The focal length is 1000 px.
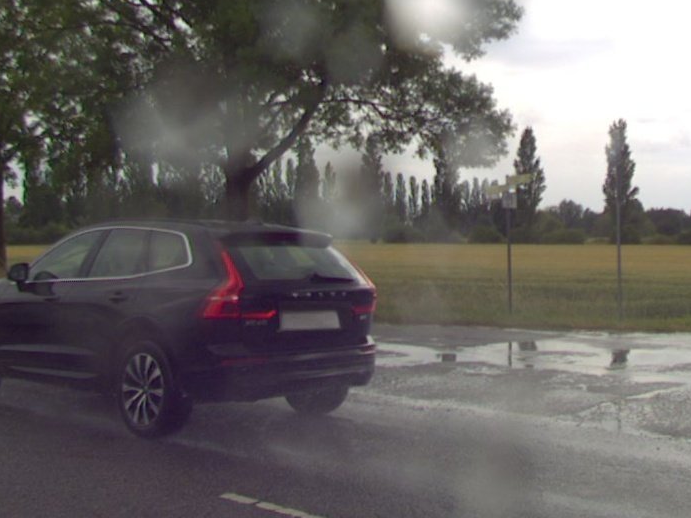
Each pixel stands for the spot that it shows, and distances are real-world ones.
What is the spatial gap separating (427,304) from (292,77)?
18.2 meters

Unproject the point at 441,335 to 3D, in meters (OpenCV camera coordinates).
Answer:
(0.63, 0.48, 6.44)

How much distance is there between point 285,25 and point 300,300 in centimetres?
1736

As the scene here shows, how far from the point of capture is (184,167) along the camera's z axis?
26.0m

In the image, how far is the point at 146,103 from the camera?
25.9 meters

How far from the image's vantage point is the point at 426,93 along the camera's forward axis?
24265mm

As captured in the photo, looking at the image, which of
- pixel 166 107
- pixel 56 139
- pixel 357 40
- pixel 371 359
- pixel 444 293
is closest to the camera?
pixel 371 359

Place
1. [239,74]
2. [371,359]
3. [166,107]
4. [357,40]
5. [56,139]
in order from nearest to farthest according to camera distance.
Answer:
[371,359] < [357,40] < [239,74] < [166,107] < [56,139]

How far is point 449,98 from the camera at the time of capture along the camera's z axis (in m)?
23.0

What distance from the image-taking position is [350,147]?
31.5m

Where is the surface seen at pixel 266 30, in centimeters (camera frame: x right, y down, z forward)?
(-175, -504, 2272)

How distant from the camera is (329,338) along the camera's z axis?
20.1 feet

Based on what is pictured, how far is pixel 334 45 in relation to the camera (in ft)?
64.6

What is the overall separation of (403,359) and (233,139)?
20059 mm

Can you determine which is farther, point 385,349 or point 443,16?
point 443,16

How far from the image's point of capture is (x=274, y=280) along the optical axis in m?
6.73

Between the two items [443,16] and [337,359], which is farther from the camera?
[443,16]

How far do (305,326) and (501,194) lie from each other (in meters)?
13.1

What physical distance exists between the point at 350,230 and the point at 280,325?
738 mm

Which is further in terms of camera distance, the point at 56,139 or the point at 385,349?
the point at 56,139

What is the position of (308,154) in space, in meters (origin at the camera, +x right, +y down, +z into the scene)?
(-1.17, -3.39, 33.40)

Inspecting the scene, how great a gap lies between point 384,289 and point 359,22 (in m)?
14.8

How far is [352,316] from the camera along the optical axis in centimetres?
615
